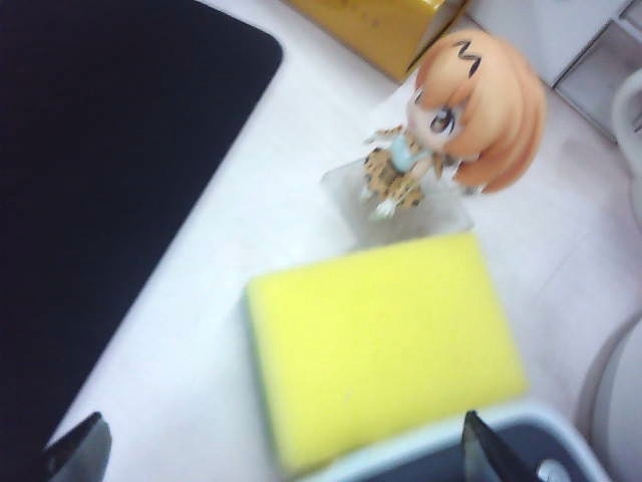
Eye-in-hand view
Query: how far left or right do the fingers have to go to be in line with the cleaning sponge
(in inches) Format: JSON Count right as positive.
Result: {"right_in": 1.2}
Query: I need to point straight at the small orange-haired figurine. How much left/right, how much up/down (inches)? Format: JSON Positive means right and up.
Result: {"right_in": 2.2, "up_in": 1.3}
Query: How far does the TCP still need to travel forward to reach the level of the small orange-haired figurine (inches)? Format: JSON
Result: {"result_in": 4.0}
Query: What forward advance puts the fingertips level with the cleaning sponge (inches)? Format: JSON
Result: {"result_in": 2.5}
